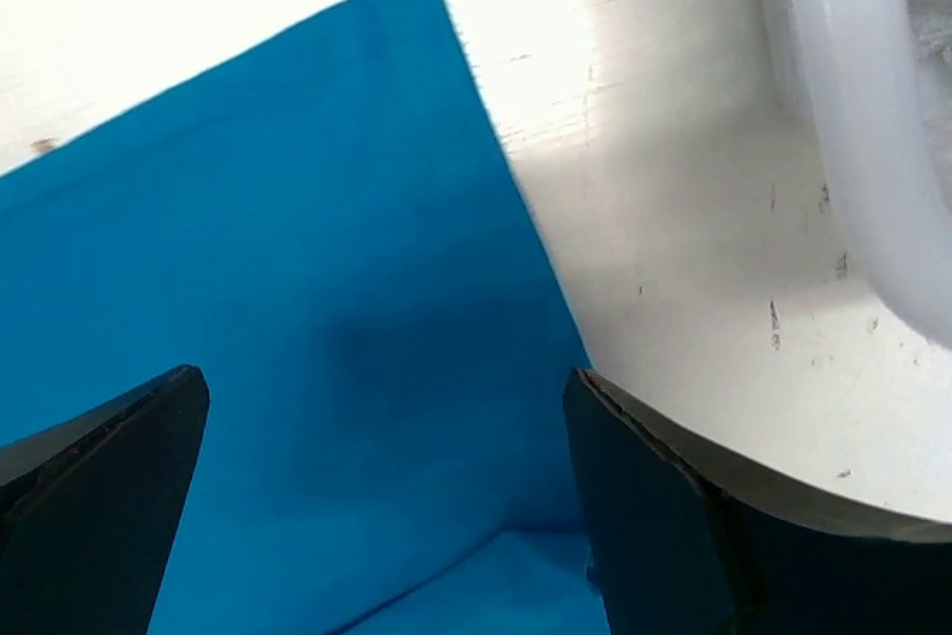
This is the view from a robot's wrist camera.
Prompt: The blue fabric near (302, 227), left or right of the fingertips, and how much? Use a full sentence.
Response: In the left-right direction, the blue fabric near (302, 227) is displaced from the claw by 2.7 cm left.

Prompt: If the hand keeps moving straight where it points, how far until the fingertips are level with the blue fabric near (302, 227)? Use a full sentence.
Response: Projected onto the approach axis, the distance from the fingertips to the blue fabric near (302, 227) comes to 6.7 cm.

